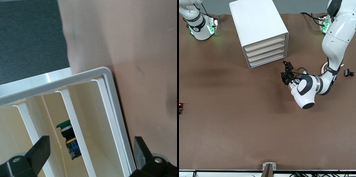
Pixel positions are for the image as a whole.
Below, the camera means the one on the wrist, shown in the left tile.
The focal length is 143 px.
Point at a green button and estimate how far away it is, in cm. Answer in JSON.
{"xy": [69, 138], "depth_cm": 30.2}
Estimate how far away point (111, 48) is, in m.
0.24
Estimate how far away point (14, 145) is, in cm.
30.1
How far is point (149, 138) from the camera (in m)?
0.21
